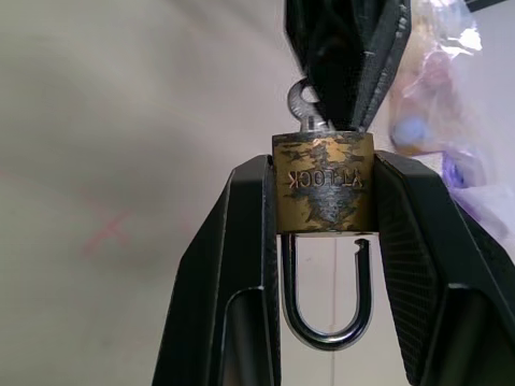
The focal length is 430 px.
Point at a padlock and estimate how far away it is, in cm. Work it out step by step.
Pixel: (323, 168)
Edge pixels: (322, 130), (325, 231)
Span in the image = sqrt((325 - 322)^2 + (231 - 130)^2) = 101 px
Real span: about 2.2 cm
Distance = focal length * real span / span in the image = 430 * 2.2 / 101 = 9.4 cm
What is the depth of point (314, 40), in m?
0.102
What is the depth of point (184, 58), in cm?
24.5
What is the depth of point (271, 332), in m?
0.064
